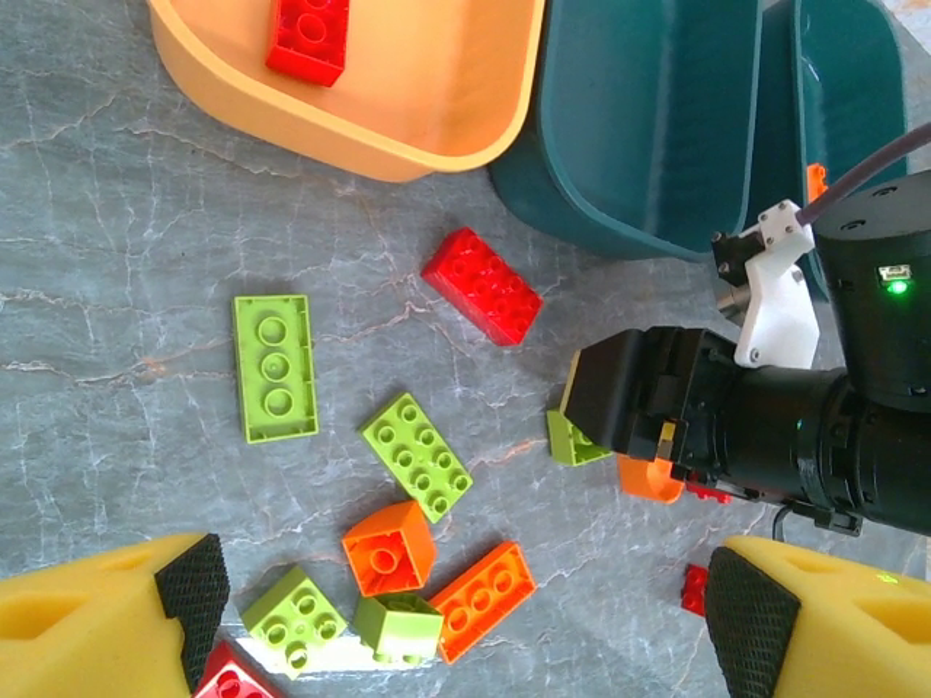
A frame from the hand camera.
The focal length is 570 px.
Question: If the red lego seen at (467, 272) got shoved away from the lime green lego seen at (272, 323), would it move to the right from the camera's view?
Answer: yes

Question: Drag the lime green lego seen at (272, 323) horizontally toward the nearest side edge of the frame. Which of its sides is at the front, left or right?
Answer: left

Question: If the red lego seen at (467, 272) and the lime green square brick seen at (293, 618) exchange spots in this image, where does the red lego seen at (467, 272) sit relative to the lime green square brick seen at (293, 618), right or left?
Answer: left

